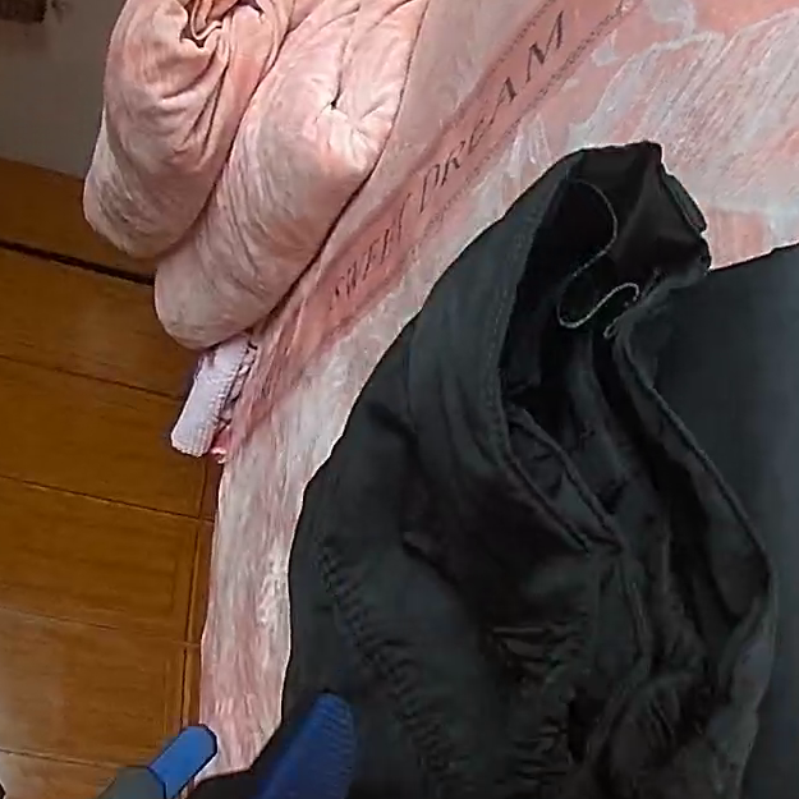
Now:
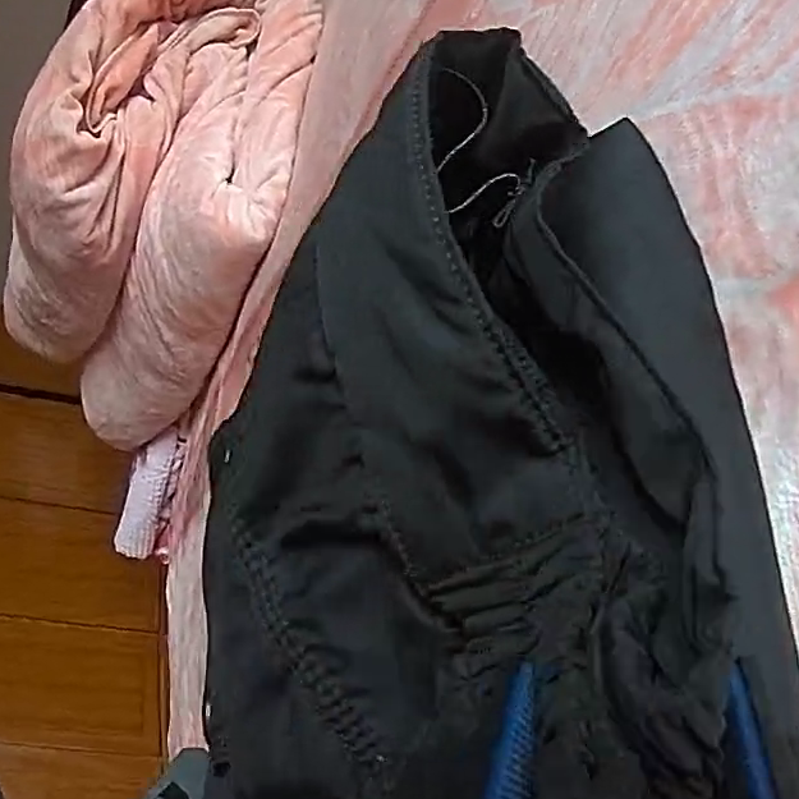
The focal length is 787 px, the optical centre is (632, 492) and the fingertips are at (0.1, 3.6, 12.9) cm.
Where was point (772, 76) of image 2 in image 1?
out of view
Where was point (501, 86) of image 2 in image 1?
[636, 198]
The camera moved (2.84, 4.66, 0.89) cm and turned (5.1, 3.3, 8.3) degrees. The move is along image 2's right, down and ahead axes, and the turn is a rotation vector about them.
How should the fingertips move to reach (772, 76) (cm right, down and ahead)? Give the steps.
Same point in image 1: out of view, so can't triangulate
Estimated depth: about 18.7 cm
Right of the camera: about 3.8 cm
Down from the camera: about -11.2 cm
Offset = (right, down, depth) - fingertips = (3.8, -11.2, 18.7) - (0.1, 3.6, 12.9) = (3.7, -14.8, 5.8) cm
Would closing now pinch that exact spot? no
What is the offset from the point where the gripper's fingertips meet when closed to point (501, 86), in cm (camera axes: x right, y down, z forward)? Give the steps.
Same point in image 1: (636, 198)
Lens distortion: too large to triangulate
Estimated depth: about 19.1 cm
Right of the camera: about -3.5 cm
Down from the camera: about -11.0 cm
Offset = (right, down, depth) - fingertips = (-3.5, -11.0, 19.1) - (0.1, 3.6, 12.9) = (-3.6, -14.6, 6.2) cm
Would closing now pinch that exact spot? no
